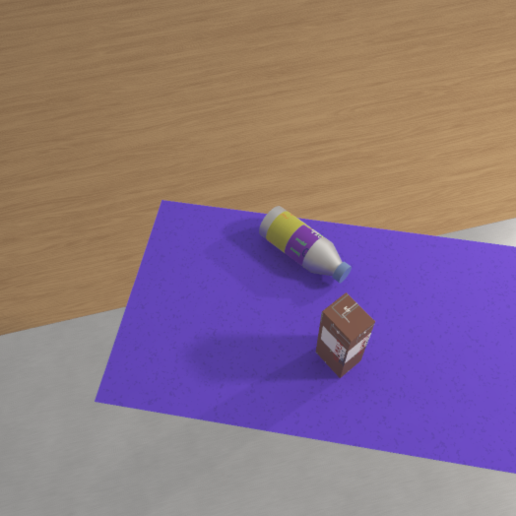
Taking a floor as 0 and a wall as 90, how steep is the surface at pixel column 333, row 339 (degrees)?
roughly 90°
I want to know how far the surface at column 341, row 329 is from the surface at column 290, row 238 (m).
roughly 0.211 m
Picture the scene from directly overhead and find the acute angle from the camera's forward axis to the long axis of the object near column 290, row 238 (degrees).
roughly 44°
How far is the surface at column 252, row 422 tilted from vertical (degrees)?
roughly 89°
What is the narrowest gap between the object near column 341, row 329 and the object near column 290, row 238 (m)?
roughly 0.073 m
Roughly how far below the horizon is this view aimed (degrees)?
roughly 59°
